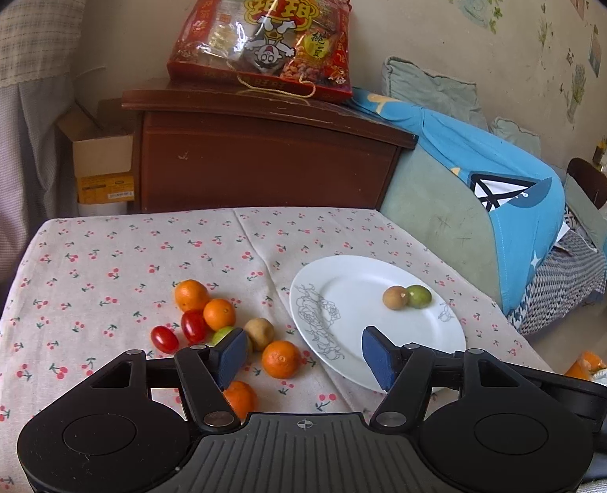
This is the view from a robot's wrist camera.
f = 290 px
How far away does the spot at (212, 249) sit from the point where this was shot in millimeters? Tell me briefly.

About 339 millimetres.

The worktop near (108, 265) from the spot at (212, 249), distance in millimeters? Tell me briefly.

Approximately 126 millimetres.

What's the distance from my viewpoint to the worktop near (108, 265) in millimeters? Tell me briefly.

Depth: 269 millimetres.

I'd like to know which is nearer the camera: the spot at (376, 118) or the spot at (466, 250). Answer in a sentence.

Pretty sure it's the spot at (466, 250).

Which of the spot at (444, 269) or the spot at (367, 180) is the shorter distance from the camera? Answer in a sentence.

That would be the spot at (444, 269).

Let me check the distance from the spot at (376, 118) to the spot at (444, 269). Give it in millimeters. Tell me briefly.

Somewhere around 340 millimetres.

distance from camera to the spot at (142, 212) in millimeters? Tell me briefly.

Depth: 408 millimetres.

